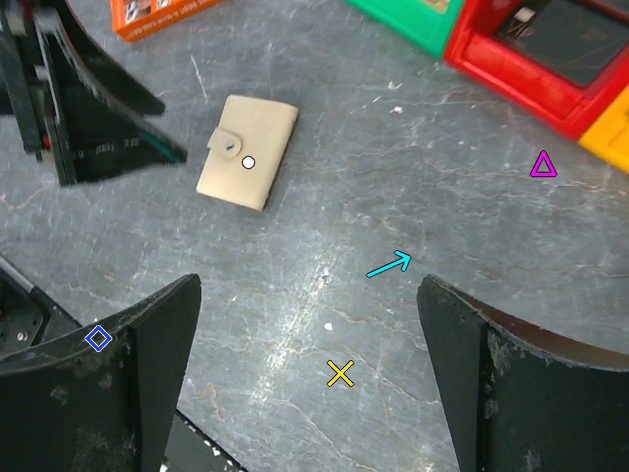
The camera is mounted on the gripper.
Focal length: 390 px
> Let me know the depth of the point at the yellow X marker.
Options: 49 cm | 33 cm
33 cm
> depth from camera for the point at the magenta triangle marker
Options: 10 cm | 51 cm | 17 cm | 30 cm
30 cm
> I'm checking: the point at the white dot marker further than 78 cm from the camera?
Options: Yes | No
No
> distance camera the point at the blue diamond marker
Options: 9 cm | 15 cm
9 cm
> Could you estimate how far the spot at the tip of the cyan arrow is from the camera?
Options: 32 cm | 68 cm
32 cm
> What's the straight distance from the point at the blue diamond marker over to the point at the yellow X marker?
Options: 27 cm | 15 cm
27 cm
